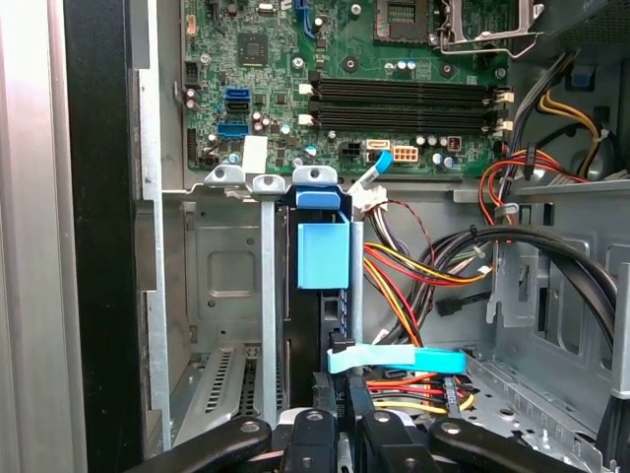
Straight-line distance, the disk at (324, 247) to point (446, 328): 21.8 centimeters.
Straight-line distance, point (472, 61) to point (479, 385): 24.0 centimeters.
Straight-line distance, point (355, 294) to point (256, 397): 9.6 centimeters.
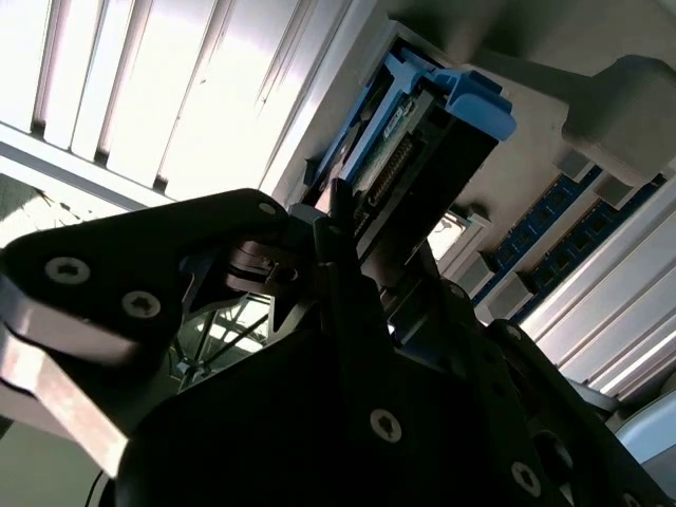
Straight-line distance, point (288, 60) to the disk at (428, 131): 16.3 centimeters.
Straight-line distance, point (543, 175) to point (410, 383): 23.6 centimeters.
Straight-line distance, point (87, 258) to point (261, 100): 20.5 centimeters.
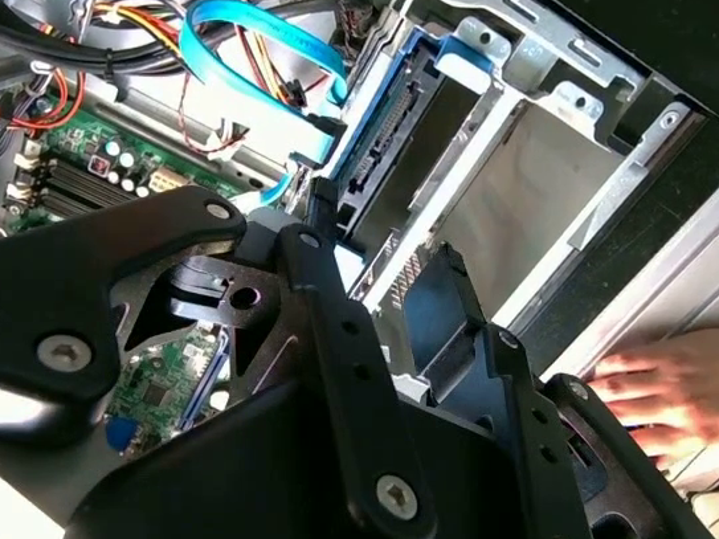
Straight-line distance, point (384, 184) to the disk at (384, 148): 1.2 centimeters.
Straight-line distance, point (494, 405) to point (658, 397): 34.2 centimeters.
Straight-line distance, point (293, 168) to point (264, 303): 15.2 centimeters.
